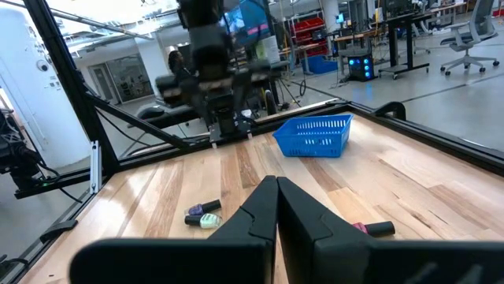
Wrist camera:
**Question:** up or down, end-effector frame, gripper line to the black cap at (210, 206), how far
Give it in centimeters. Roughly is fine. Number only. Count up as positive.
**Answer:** -20

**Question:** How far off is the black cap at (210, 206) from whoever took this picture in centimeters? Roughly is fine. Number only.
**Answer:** 44

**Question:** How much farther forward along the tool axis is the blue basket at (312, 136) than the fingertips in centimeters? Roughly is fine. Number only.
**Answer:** 40

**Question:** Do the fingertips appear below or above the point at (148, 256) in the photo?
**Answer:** above

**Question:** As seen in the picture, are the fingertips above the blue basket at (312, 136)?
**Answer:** no

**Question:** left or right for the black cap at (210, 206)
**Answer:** left

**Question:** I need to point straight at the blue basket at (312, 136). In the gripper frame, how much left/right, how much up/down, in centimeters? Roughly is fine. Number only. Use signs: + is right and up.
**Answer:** [11, -12]

